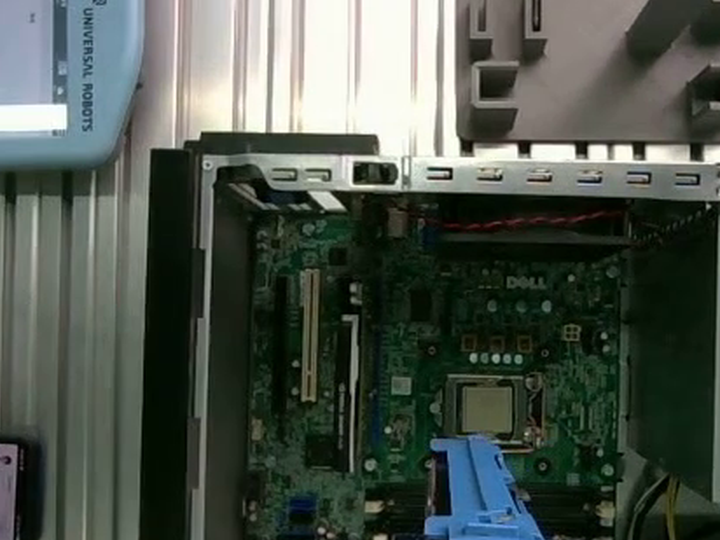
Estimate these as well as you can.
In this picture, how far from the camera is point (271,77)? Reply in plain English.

Roughly 496 mm from the viewpoint.

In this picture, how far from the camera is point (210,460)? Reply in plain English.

Roughly 329 mm from the viewpoint.

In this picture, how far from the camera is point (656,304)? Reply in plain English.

Roughly 394 mm from the viewpoint.

